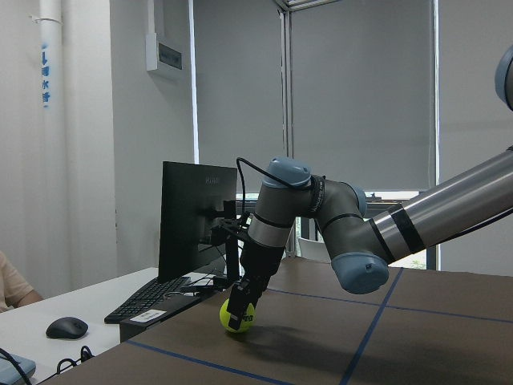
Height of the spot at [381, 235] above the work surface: 0.21 meters.
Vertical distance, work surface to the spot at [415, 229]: 0.22 meters.
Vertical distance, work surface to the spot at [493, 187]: 0.28 meters.
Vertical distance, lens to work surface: 0.30 meters.
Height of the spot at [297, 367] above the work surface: 0.00 meters.
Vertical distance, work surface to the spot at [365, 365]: 0.00 meters.
